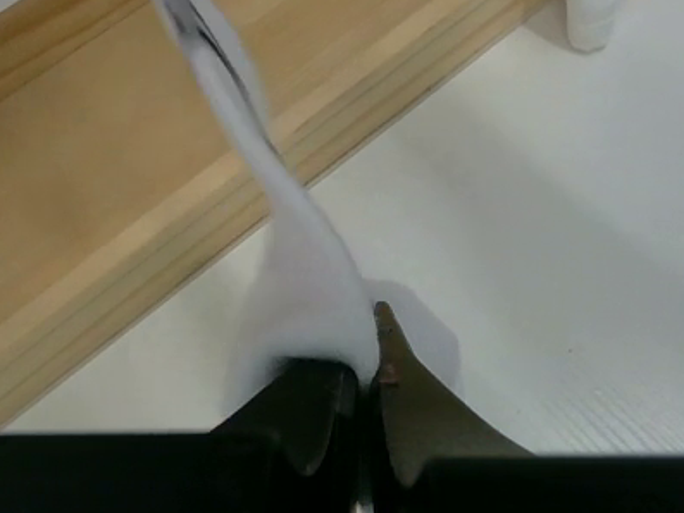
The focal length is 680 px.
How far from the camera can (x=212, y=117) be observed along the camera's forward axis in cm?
43.5

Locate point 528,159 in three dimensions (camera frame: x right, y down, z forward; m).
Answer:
(0.106, -0.056, 0.380)

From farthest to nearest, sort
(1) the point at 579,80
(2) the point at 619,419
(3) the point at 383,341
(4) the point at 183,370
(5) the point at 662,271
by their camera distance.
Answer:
(1) the point at 579,80
(4) the point at 183,370
(5) the point at 662,271
(2) the point at 619,419
(3) the point at 383,341

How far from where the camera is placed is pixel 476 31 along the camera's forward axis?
1.322 feet

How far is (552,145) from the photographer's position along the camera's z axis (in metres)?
0.382

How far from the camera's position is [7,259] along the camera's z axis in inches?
16.27

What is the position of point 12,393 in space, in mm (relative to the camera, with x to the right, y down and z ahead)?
(-170, 71, 352)

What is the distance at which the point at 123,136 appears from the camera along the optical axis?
1.448 feet

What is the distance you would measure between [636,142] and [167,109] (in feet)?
0.960

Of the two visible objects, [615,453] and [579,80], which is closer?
[615,453]

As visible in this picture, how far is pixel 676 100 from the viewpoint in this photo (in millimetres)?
380

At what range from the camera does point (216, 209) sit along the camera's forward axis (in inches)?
14.12

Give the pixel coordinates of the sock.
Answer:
[297, 250]

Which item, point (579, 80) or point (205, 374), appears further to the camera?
point (579, 80)

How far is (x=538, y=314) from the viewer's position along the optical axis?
0.338 meters

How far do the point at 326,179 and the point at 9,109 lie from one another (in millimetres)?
244

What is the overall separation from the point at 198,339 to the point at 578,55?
0.283 m

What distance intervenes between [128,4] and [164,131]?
126 millimetres
